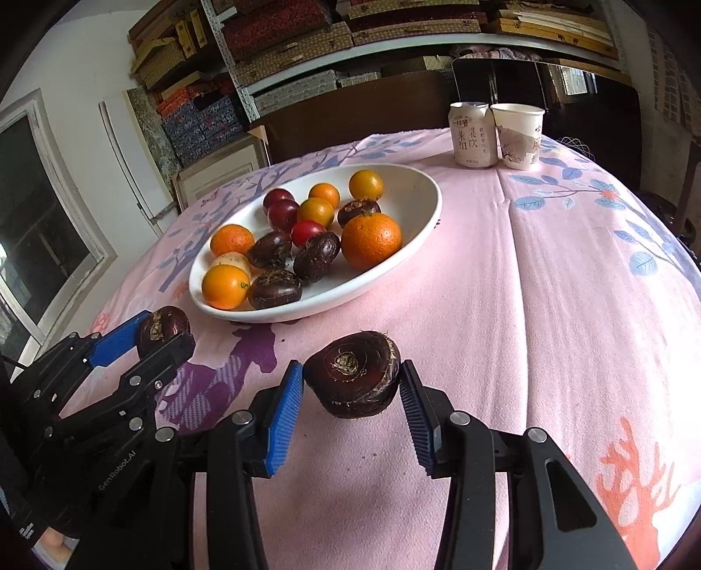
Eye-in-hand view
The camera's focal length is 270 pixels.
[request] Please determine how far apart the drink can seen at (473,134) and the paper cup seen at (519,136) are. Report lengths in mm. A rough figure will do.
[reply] 61mm
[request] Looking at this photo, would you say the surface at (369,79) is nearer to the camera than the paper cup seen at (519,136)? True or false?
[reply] false
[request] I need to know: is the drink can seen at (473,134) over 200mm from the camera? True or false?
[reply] true
